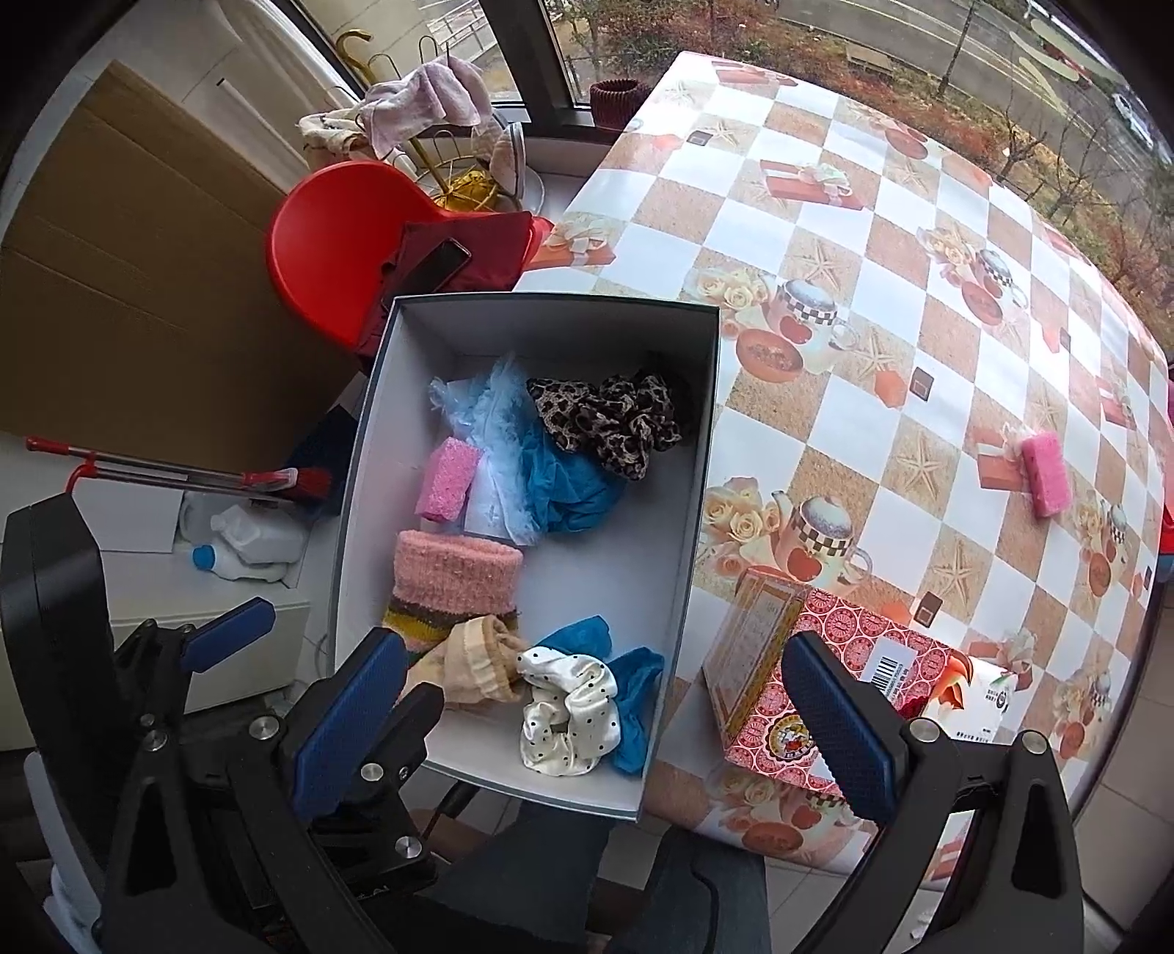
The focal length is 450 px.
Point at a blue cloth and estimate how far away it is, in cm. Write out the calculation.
Pixel: (572, 492)
Opposite edges: (520, 457), (601, 520)
Size in pixels = sqrt((601 - 520)^2 + (520 - 457)^2) = 103 px
True size ≈ 6.7 cm
Distance = focal length * true size / size in pixels = 450 * 6.7 / 103 = 29.3 cm
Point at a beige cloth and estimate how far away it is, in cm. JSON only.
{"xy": [475, 664], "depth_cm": 25.3}
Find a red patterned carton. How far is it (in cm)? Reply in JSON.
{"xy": [764, 733], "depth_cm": 15.0}
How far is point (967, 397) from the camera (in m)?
0.275
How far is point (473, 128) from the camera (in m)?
0.775
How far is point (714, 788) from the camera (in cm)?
28.0
